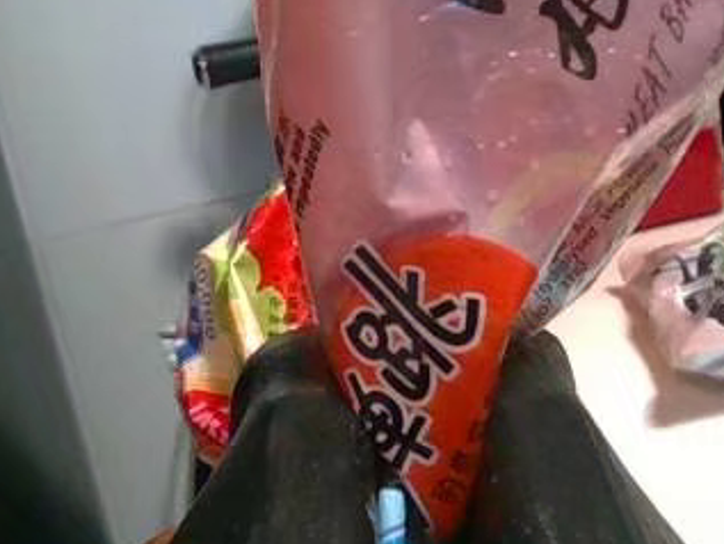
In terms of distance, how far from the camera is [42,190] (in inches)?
27.29

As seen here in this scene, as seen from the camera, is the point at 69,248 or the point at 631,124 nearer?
the point at 631,124

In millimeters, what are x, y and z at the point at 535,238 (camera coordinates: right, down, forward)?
(12, -2, 68)

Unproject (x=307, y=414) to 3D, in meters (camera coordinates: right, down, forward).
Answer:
(-0.004, 0.010, 0.067)

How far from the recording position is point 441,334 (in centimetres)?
6.8

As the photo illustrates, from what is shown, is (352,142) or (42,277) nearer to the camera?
(352,142)

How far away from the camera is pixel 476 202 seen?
66mm

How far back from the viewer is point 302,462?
0.063 metres

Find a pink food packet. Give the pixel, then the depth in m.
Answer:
(469, 60), 0.066 m

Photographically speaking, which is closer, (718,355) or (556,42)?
(556,42)

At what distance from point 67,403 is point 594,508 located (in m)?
0.696

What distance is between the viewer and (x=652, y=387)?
0.304m

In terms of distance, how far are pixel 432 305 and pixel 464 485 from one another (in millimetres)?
15

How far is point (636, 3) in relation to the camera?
0.220 feet

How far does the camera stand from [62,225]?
70.1cm

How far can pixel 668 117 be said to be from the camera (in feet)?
0.229

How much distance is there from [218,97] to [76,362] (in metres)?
0.234

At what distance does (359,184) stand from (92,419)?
2.325ft
